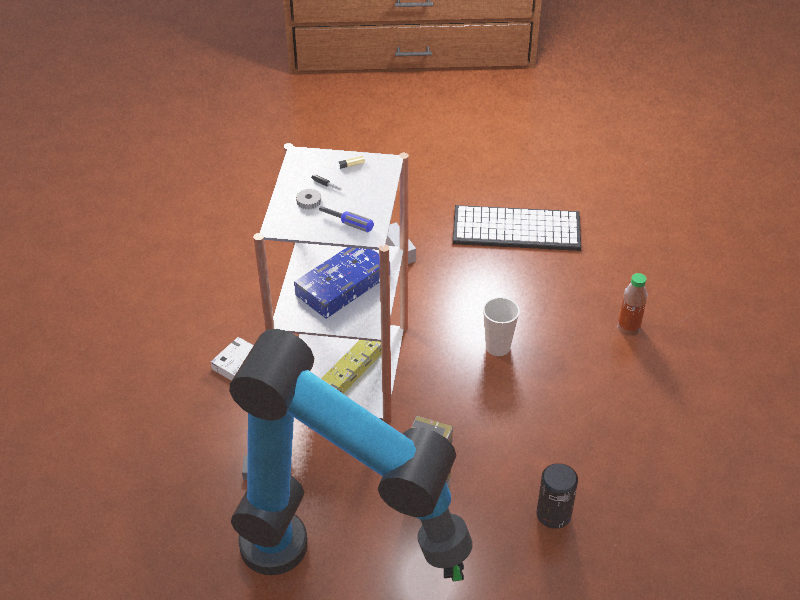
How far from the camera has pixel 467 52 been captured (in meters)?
3.119

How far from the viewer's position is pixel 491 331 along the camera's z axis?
2.359 meters

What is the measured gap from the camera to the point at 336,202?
203.9cm

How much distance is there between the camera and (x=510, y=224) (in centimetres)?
269.3

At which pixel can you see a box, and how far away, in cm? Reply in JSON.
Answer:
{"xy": [339, 280], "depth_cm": 217.9}

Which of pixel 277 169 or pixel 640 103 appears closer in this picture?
pixel 277 169

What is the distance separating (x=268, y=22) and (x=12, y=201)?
0.991 m

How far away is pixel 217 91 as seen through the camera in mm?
3105

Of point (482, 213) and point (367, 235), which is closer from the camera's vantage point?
point (367, 235)

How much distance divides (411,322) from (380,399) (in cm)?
23.4

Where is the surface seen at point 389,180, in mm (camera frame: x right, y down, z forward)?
(-19, -220, 2083)

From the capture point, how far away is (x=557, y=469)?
6.753 ft

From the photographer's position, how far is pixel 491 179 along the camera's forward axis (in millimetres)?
2834

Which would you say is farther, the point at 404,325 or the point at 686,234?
the point at 686,234

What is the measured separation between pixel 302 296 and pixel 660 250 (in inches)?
36.65

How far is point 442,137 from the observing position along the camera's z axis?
9.698 ft

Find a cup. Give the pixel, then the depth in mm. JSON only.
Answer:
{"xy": [499, 324], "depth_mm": 2331}

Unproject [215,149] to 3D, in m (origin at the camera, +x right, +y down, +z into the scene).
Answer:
(-0.478, -0.390, 2.923)

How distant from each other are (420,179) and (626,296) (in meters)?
0.683
